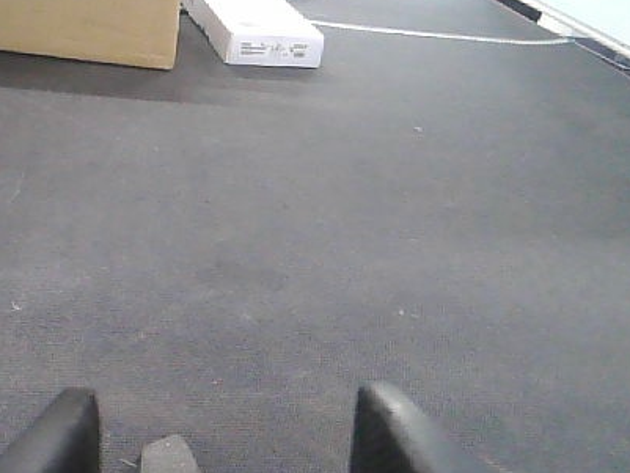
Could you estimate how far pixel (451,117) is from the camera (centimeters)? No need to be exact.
It's about 103 centimeters away.
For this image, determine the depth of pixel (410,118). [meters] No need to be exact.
It's 0.99 meters away.
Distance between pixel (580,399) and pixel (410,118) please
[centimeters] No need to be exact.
53 centimeters
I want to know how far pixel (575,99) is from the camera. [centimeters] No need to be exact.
Approximately 118 centimeters.
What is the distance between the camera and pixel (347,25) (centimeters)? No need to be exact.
138 centimeters from the camera.
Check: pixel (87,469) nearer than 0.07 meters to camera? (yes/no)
no
